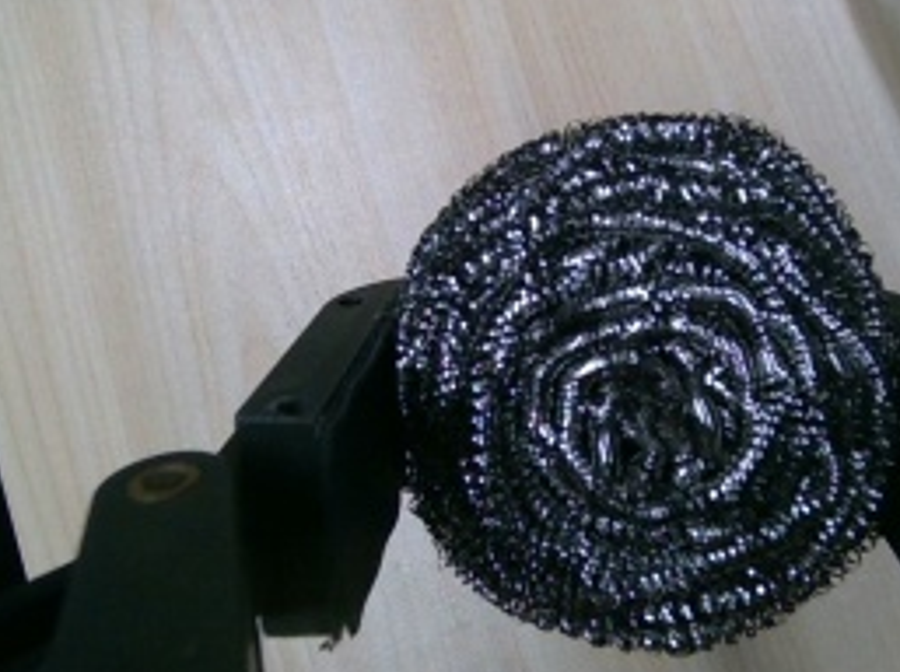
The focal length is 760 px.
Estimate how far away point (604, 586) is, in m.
0.067
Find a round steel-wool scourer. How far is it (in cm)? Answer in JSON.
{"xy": [649, 348], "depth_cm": 6.4}
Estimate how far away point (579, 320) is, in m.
0.066
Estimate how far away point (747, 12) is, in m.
0.166
